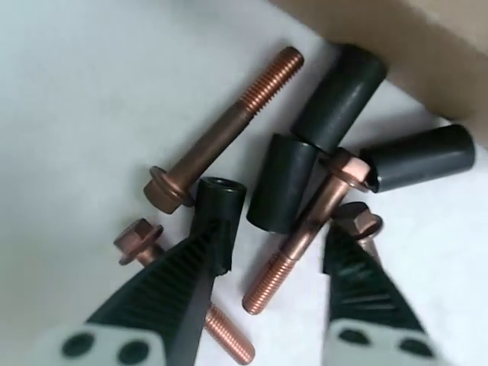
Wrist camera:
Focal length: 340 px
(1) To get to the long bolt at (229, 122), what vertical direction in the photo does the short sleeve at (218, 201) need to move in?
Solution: up
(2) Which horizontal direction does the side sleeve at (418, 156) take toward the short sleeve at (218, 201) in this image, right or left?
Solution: left
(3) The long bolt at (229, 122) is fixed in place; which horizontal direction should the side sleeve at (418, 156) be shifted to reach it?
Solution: left
